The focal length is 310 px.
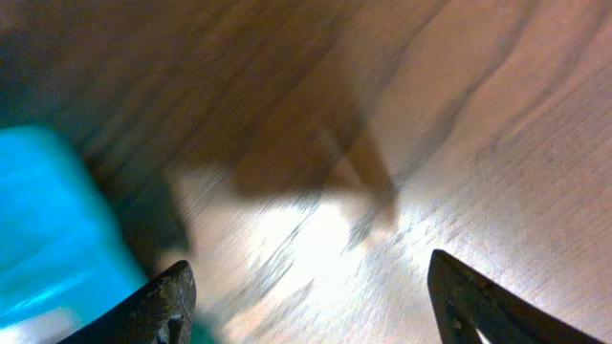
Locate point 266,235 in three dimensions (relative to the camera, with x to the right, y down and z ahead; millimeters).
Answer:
(-13, 23, 108)

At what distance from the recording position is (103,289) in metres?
0.09

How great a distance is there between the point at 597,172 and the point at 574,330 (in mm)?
82

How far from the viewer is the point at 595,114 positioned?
0.331ft

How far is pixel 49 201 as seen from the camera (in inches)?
3.27

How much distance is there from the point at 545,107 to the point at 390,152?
2.04 inches

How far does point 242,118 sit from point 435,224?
0.252ft

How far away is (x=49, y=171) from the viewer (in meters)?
0.08

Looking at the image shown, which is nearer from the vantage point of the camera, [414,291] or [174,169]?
[174,169]

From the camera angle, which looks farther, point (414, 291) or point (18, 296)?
point (414, 291)

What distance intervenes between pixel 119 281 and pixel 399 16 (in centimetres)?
11.5

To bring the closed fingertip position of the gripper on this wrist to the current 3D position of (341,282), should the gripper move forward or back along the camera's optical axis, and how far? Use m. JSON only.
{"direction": "forward", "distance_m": 0.023}

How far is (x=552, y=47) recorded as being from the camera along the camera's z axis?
9.2 cm

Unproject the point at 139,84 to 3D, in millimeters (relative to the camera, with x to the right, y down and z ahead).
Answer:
(-47, -24, 87)

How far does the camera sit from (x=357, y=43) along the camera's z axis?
8.8cm

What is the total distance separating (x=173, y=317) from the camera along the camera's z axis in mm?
83

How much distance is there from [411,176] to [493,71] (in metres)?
0.04

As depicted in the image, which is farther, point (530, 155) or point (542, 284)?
point (542, 284)

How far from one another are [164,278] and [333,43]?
78 mm

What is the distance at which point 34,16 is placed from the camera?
80mm

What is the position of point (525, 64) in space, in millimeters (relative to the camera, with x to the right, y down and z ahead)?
(68, -32, 94)

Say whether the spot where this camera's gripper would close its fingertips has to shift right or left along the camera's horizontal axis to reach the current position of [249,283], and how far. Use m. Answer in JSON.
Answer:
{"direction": "left", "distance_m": 0.020}

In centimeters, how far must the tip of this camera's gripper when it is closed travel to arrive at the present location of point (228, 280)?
3.4

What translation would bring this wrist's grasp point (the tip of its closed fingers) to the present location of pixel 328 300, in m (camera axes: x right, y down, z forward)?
(0.010, 0.016, 0.026)

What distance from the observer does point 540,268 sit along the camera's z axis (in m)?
0.12
